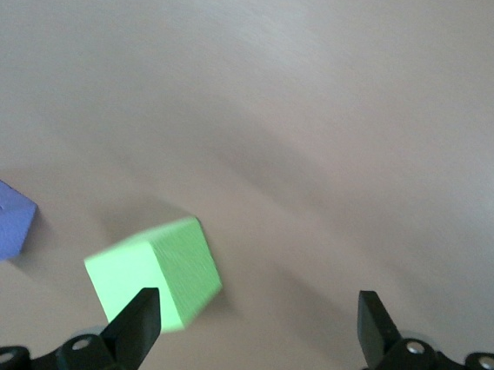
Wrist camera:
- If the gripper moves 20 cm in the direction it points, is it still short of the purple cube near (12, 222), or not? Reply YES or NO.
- NO
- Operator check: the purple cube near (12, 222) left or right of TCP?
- Looks like left.
